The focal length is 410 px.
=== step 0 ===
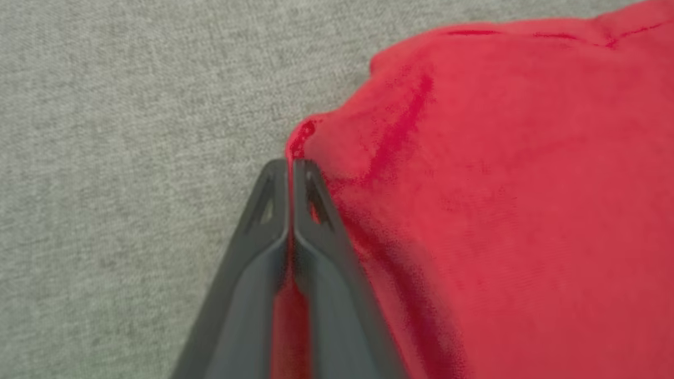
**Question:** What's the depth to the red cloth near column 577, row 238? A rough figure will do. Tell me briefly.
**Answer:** Roughly 99 millimetres from the viewpoint.

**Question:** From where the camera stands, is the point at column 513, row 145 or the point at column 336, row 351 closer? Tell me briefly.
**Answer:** I'd say the point at column 336, row 351.

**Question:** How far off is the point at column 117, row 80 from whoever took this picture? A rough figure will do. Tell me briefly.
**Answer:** Its depth is about 101 millimetres.

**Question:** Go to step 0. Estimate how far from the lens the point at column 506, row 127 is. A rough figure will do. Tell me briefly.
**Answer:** Around 105 millimetres.

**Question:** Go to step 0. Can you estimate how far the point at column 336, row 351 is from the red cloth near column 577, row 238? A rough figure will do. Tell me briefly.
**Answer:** Just about 64 millimetres.

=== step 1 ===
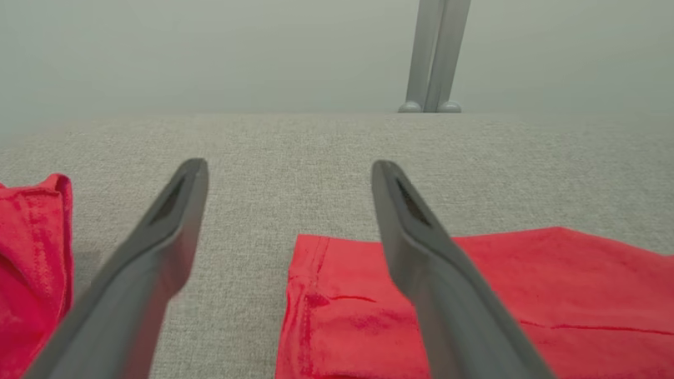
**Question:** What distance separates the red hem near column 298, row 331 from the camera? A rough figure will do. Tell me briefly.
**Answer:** 172 millimetres, roughly.

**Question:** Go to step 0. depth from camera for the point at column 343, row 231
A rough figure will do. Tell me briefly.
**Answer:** 82 millimetres from the camera.

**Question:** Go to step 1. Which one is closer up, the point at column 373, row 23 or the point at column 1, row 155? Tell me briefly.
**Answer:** The point at column 1, row 155, by the look of it.

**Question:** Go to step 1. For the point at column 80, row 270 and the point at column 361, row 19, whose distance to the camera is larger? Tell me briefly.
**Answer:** The point at column 361, row 19 is deeper.

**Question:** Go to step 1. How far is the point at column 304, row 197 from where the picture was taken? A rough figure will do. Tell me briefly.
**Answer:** About 287 millimetres.

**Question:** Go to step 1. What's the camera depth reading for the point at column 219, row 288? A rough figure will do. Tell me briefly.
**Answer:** Roughly 224 millimetres.

